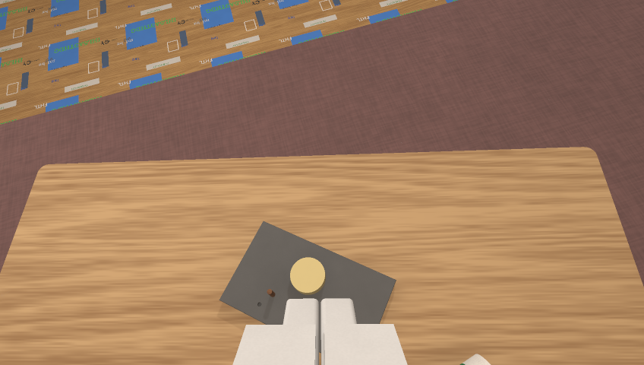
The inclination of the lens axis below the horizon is 64 deg.
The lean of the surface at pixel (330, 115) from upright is 90 deg.
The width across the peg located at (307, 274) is 3.4cm.
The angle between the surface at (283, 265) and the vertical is 90 deg.
